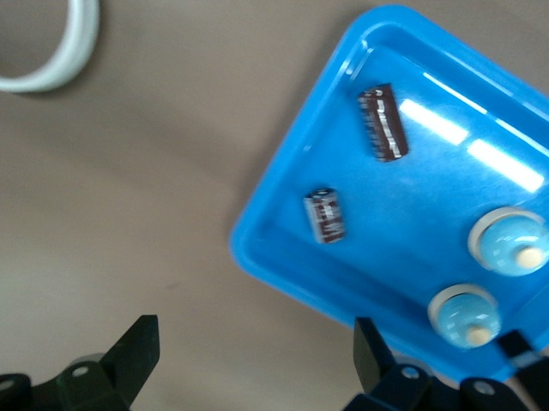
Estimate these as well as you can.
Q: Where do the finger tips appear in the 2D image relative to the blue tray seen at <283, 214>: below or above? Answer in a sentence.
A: In the 2D image, the finger tips are below the blue tray seen at <283, 214>.
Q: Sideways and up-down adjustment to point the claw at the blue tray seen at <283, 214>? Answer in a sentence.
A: In its own frame, the gripper should go toward the blue tray seen at <283, 214> by 16 mm right and 41 mm up.
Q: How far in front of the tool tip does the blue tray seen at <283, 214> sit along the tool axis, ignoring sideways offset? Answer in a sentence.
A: Projected onto the approach axis, the distance from the fingertips to the blue tray seen at <283, 214> comes to 177 mm.
